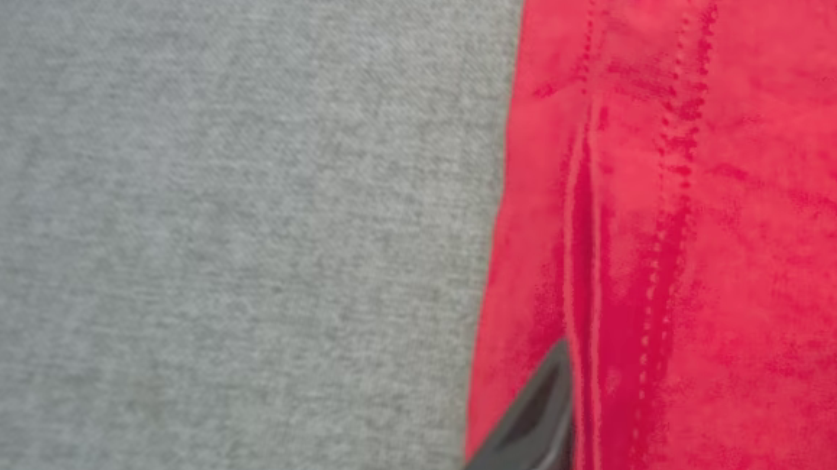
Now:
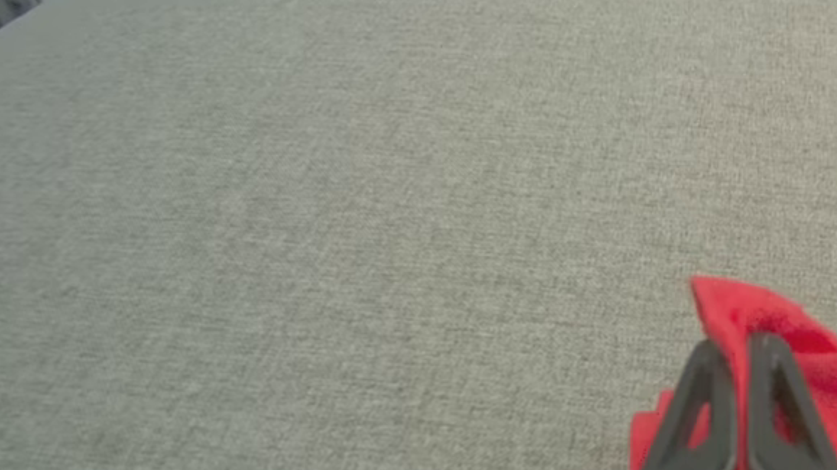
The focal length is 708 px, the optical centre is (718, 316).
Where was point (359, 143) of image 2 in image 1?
out of view
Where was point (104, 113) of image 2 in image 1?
out of view
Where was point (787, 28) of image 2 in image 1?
out of view
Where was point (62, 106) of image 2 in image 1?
out of view
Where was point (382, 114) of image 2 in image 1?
out of view
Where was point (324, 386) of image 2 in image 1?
out of view
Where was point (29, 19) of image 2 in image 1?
out of view
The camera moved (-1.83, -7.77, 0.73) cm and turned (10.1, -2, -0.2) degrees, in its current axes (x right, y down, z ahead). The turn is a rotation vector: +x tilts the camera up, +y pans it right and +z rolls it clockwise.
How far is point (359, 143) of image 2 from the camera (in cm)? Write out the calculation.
Same point in image 1: out of view, so can't triangulate
Depth by eye ≈ 21.0 cm
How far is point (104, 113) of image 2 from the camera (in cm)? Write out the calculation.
Same point in image 1: out of view, so can't triangulate
Depth by eye ≈ 22.1 cm
